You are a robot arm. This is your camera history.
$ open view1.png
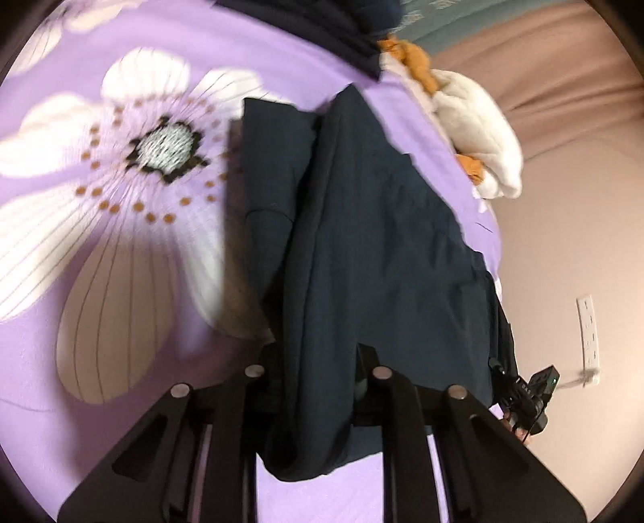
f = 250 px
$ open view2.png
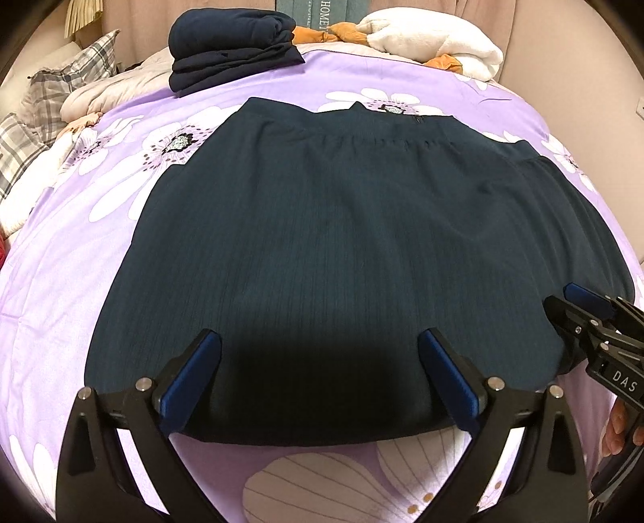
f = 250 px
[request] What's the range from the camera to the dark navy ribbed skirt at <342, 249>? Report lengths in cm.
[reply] 14.0 centimetres, roughly.
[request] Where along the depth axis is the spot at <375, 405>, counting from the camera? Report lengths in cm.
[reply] It's roughly 9.5 centimetres from the lens.
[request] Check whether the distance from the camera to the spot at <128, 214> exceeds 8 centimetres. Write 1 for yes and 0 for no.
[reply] 1
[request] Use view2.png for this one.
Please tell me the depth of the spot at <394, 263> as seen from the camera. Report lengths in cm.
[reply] Estimated at 13.6 centimetres.
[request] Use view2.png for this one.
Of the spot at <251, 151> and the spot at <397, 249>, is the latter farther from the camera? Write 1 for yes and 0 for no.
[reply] 0
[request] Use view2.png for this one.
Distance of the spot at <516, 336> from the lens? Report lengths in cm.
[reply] It's roughly 10.8 centimetres from the lens.
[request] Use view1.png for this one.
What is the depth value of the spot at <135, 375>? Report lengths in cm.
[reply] It's roughly 7.8 centimetres from the lens.
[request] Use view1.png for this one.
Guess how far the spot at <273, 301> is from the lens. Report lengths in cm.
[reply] Estimated at 11.1 centimetres.
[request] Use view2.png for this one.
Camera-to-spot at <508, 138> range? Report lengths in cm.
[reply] 35.7 centimetres from the camera.
